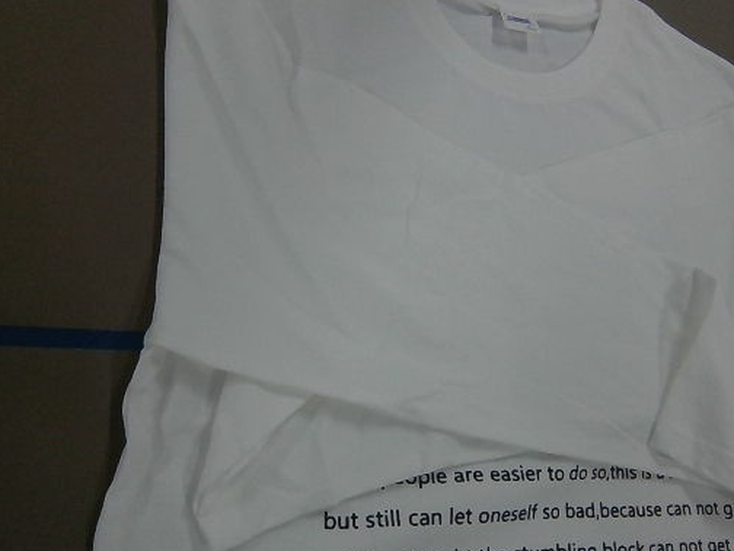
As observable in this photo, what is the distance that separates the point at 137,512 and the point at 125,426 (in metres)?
0.041

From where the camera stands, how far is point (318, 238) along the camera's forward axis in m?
0.403

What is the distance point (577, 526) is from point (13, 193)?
14.43 inches

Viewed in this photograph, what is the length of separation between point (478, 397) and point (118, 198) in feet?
0.765

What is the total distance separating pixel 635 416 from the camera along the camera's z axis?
430 mm

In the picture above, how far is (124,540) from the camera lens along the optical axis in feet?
1.043

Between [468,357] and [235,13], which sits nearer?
[468,357]

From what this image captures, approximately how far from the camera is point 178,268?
0.368 m

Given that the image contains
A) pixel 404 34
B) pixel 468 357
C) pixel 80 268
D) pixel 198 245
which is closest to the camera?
pixel 80 268

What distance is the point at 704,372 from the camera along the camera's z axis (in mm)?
443

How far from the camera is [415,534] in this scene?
365mm

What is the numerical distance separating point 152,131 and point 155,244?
0.068 meters

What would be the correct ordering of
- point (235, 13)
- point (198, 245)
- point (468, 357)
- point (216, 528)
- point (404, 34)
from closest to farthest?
point (216, 528)
point (198, 245)
point (468, 357)
point (235, 13)
point (404, 34)

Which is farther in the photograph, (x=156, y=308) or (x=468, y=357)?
(x=468, y=357)

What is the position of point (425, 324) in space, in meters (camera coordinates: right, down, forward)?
(0.035, 0.029, 0.406)

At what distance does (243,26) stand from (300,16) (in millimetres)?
40

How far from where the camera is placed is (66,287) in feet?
1.141

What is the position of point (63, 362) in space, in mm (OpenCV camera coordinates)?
(-150, 43, 336)

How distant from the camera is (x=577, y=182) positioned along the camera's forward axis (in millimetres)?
483

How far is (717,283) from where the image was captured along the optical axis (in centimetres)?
47.1

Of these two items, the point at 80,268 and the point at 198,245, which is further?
the point at 198,245

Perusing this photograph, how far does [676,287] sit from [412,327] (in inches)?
8.30

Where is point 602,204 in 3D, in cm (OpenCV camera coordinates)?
(16.8, -5.1, 48.4)
